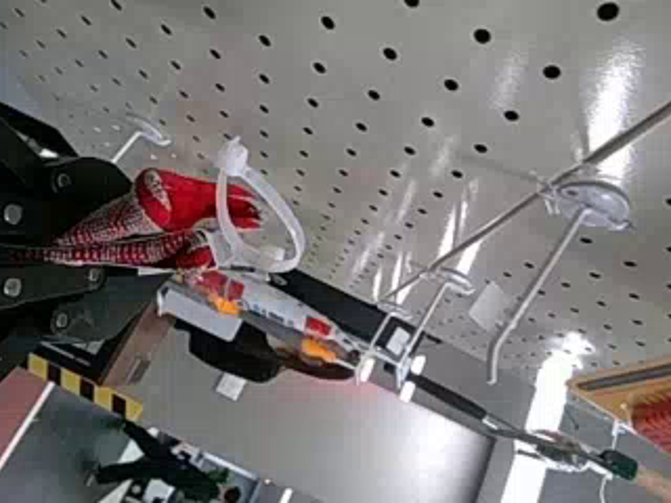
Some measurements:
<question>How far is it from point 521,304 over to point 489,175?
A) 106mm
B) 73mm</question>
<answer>B)</answer>
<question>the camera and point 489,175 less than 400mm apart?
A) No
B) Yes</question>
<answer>B)</answer>
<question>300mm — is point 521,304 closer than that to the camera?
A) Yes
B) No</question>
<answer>A)</answer>
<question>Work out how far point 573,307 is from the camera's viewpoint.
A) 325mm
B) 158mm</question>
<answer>A)</answer>
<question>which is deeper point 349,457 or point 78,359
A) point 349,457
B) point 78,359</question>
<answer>A)</answer>
